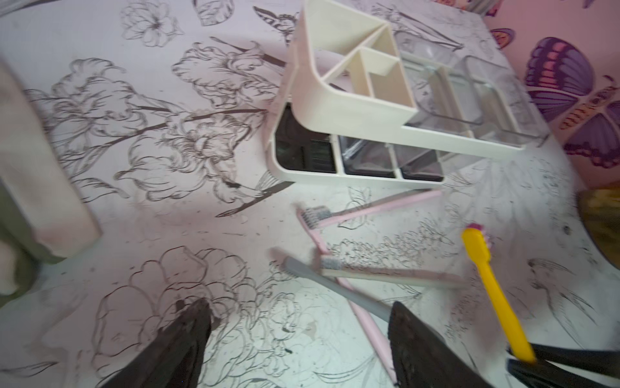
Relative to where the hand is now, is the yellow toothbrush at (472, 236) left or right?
right
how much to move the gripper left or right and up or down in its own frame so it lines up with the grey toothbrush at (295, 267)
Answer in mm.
4 mm left and 52 mm down
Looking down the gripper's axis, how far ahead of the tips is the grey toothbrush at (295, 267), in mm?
77 mm
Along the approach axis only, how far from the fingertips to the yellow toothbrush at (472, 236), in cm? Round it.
7 cm
